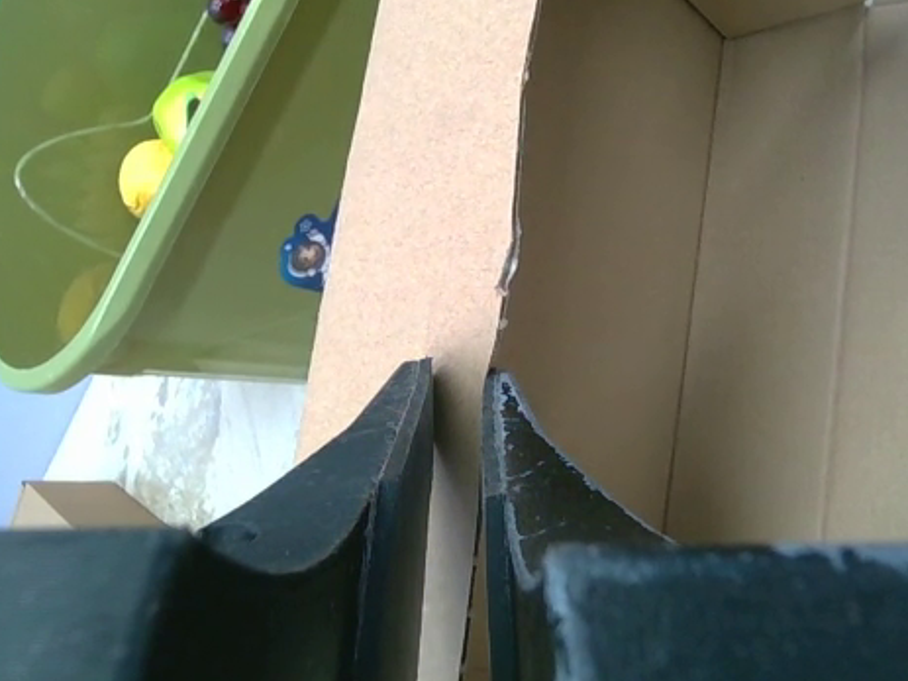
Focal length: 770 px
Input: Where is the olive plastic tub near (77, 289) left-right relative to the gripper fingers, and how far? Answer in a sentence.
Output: The lateral shift required before the jaws line up with the olive plastic tub is 21.8 cm left.
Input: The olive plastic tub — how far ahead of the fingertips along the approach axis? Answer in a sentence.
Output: The approach depth from the fingertips to the olive plastic tub is about 17.9 cm.
